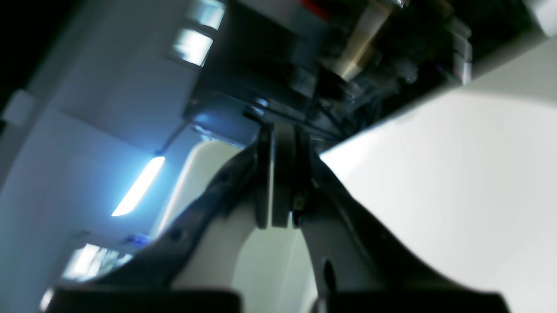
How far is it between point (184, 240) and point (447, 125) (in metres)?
0.401

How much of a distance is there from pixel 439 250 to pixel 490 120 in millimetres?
181

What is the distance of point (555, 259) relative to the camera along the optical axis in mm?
211

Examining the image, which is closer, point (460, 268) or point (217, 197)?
point (217, 197)

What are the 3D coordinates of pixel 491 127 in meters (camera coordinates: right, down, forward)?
(0.259, -0.040, 0.292)

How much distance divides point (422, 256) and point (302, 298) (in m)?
0.419

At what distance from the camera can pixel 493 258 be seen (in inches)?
10.14

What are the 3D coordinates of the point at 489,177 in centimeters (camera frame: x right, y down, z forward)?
(24.7, 2.2, 28.0)

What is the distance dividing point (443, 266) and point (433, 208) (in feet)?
0.256

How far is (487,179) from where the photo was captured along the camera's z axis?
28.2 cm

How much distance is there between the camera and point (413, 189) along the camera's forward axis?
0.381 meters

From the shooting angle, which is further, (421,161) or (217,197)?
(421,161)

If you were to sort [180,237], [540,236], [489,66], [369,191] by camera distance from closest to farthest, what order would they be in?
[180,237] → [540,236] → [489,66] → [369,191]

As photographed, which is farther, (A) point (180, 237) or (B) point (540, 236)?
(B) point (540, 236)

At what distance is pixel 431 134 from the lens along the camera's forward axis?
372 mm

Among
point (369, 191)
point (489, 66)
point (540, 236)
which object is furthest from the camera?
point (369, 191)

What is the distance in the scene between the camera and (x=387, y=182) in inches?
17.28

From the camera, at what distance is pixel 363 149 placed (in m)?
0.533

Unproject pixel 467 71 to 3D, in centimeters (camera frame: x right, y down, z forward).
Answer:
(26.6, -12.7, 33.8)

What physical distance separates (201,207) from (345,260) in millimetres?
46

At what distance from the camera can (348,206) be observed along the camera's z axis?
7.3 centimetres

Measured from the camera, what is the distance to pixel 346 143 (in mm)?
611

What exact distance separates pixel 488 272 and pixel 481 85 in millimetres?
234
